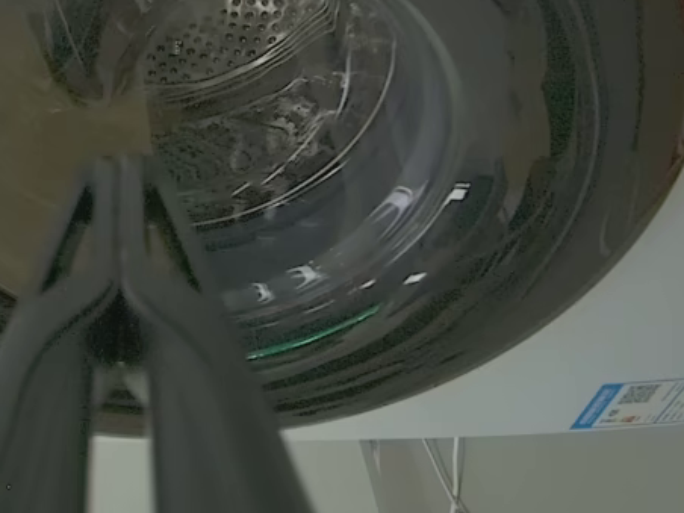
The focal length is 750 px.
Is point x=324, y=103 more distant from the camera than 22 cm? Yes or no?
Answer: yes
Looking at this photo, what's the depth of point x=604, y=353 (cm)?
Answer: ~66.2 cm
Which of point x=506, y=450 or point x=448, y=205 is the shorter distance from the camera?
Answer: point x=448, y=205
Next, the distance between point x=586, y=124 and point x=338, y=412. In cm, please.
Answer: ~27.2 cm
